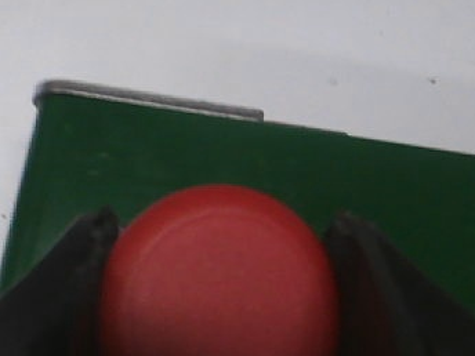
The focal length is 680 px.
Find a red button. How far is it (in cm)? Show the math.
Pixel: (221, 307)
Endpoints: (100, 319), (337, 319)
Size in pixels = 337 - 100 = 237 px
True size ≈ 3.7 cm
Distance from the camera = focal length * true size / size in pixels = 680 * 3.7 / 237 = 10.6 cm
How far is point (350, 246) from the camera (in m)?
0.109
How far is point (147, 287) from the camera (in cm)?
10.2
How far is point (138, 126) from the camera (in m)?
0.233
